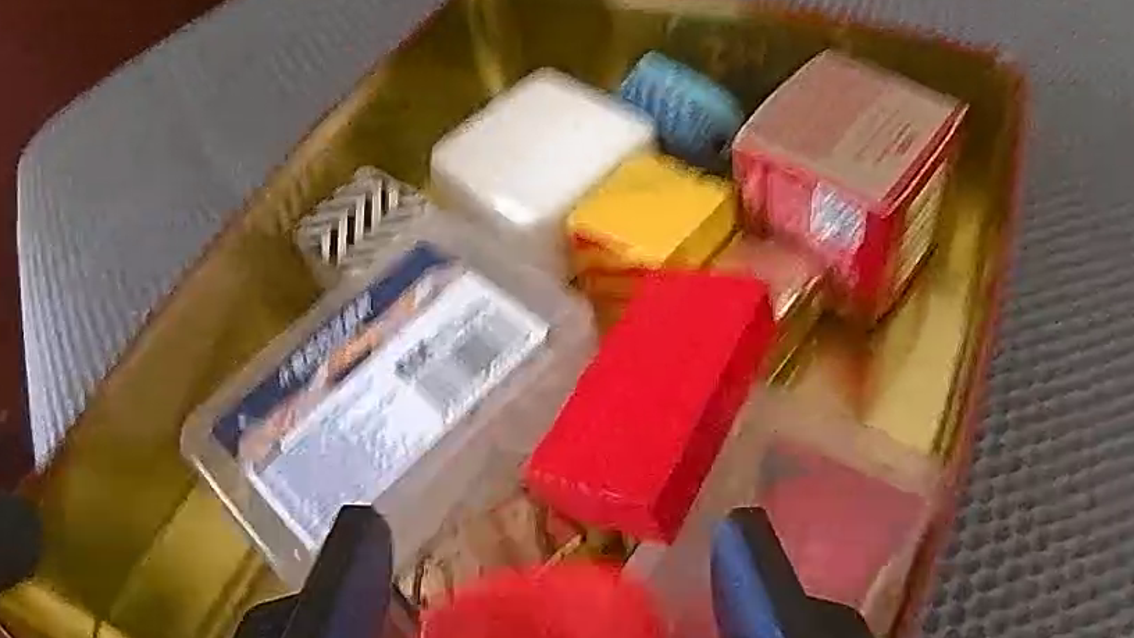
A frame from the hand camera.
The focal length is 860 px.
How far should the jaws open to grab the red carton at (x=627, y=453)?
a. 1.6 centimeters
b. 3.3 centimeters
b. 3.3 centimeters
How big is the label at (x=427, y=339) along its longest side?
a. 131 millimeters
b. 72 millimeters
b. 72 millimeters
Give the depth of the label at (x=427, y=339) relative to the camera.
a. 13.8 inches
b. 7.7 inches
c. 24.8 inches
b. 7.7 inches
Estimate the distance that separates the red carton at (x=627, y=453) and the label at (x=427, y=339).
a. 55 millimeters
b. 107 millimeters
a. 55 millimeters
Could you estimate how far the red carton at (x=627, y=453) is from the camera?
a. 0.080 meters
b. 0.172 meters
b. 0.172 meters
